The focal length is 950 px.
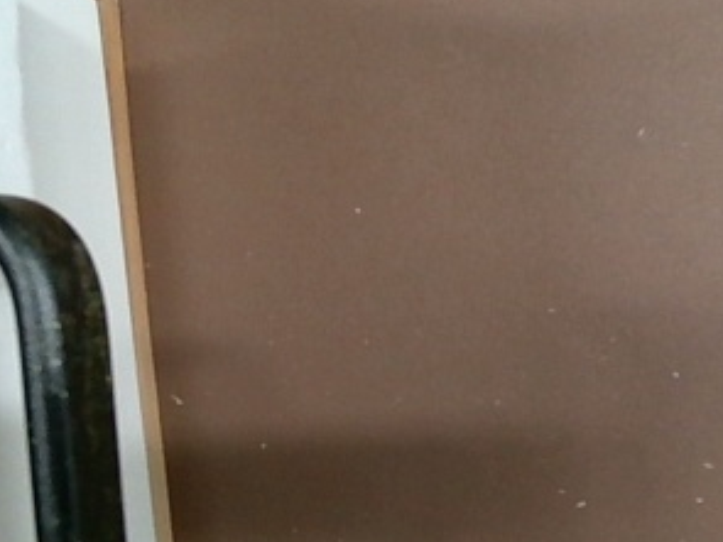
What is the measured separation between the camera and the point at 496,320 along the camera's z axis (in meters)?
0.27

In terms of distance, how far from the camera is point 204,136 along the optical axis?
0.985 feet

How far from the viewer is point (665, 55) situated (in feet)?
0.84

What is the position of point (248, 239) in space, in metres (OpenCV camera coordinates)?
(-0.034, -0.009, 0.295)

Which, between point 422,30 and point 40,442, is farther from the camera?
point 422,30

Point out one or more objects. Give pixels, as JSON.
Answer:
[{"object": "black wire handle", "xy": [62, 459]}]

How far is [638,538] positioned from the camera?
0.26 meters

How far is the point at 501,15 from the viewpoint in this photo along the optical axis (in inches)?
10.71

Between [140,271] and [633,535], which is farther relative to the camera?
[140,271]

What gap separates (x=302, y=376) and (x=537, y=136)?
3.91 inches

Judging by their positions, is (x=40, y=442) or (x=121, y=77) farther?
(x=121, y=77)

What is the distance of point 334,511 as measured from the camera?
0.28m

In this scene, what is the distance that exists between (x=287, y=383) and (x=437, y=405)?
47 millimetres

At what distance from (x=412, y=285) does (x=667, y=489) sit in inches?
3.65

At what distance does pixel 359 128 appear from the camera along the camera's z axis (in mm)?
285

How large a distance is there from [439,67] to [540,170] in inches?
1.65

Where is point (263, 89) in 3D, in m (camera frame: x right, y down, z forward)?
(-0.029, -0.054, 0.294)

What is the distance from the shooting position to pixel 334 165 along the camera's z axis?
0.29m
